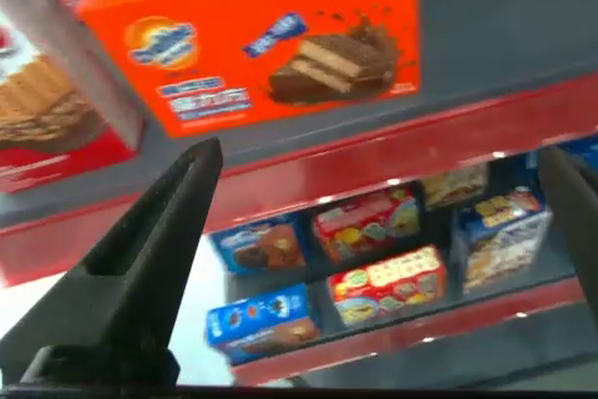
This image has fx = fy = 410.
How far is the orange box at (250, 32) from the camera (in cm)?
19.6
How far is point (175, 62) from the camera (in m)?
0.205
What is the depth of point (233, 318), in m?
0.522
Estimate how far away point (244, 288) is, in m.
0.619
